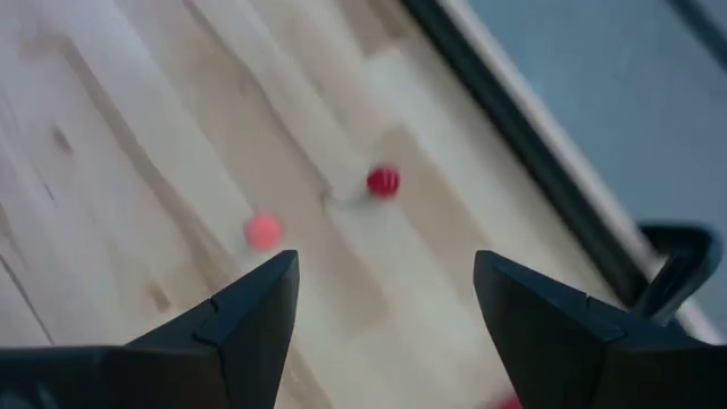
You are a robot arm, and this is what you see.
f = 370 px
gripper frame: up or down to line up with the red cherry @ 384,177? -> down
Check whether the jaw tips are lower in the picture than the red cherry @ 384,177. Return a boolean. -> true
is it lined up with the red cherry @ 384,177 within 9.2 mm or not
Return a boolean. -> false
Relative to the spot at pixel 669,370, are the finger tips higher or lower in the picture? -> higher
